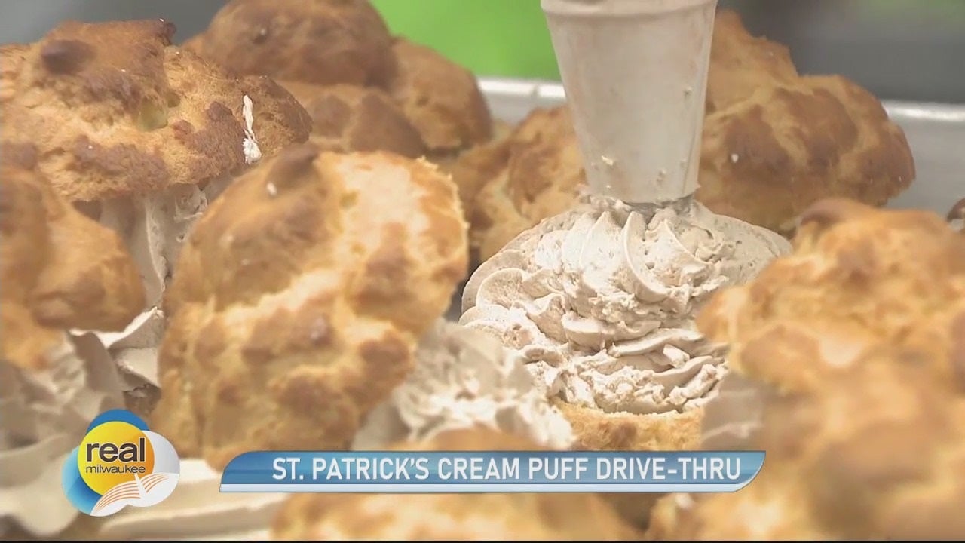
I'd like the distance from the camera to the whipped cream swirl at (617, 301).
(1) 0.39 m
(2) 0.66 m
(1)
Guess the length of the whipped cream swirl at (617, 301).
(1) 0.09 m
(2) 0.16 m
(1)
